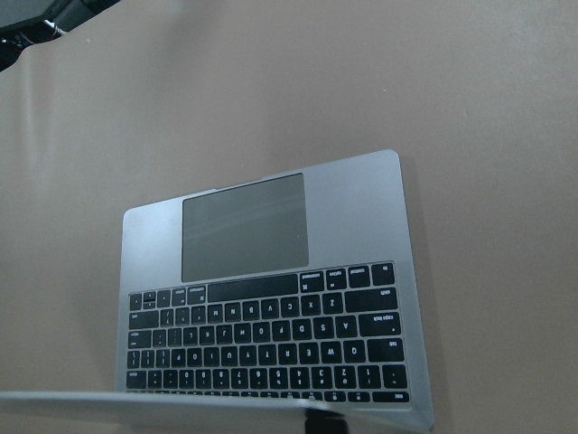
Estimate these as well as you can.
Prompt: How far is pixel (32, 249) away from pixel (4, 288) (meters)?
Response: That's roughly 0.067 m.

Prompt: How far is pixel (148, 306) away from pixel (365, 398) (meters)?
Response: That's roughly 0.231 m.

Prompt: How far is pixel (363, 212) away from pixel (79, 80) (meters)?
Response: That's roughly 0.457 m.

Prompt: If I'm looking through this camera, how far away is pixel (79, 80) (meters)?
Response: I'd say 0.572 m.

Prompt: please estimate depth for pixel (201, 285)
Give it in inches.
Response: Maybe 15.6 in.

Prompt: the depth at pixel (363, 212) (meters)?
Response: Looks like 0.343 m.

